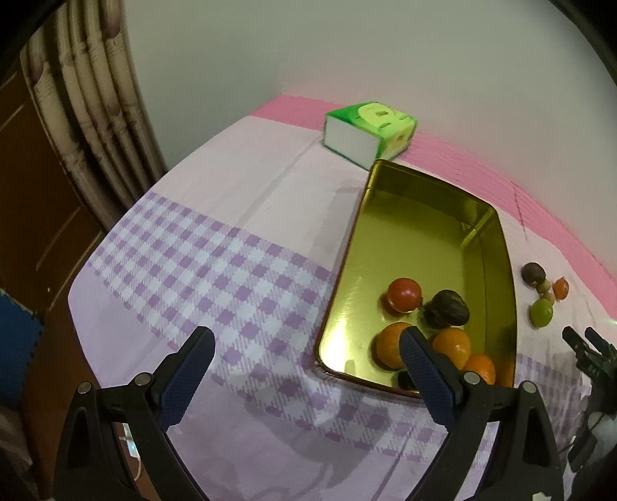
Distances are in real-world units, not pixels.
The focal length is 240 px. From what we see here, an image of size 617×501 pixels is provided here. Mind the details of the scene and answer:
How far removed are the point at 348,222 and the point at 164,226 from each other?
0.216m

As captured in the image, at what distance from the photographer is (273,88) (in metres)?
0.464

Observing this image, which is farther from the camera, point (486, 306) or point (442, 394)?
point (486, 306)

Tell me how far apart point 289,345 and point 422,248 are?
0.176 meters

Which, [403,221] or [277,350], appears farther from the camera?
[403,221]

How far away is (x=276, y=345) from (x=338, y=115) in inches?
11.86

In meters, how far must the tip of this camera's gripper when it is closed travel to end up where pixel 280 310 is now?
0.074

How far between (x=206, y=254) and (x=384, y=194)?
222 millimetres

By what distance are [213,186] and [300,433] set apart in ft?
0.955

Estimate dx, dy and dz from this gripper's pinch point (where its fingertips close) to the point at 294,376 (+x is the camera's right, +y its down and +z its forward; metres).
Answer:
(-0.010, 0.056, 0.044)

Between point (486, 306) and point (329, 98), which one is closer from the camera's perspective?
point (486, 306)

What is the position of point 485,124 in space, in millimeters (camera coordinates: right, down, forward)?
(357, -276, 312)

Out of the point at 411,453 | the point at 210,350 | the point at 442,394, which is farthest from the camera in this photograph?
the point at 411,453

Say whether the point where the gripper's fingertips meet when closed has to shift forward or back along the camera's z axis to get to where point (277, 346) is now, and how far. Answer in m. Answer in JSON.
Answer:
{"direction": "forward", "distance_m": 0.055}

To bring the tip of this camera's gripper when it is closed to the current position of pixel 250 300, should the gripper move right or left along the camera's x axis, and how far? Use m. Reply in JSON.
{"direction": "left", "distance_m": 0.049}

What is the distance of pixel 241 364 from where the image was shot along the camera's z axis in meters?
0.175

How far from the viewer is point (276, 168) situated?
0.998 ft

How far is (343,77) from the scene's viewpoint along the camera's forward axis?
38.5cm

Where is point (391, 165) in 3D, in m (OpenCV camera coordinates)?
(0.100, -0.115, 0.252)

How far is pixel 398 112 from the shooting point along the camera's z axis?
31.3 centimetres

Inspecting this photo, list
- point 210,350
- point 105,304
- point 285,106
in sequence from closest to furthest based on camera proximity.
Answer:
point 210,350 → point 105,304 → point 285,106

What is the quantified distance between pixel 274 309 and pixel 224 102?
25.50 inches

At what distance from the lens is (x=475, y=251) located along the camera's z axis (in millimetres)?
248

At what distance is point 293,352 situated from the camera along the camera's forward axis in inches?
7.25

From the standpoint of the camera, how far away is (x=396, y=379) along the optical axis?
0.174 meters

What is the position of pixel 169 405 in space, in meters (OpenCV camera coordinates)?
(-0.046, 0.048, 0.060)

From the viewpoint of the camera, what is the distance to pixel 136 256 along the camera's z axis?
223 millimetres
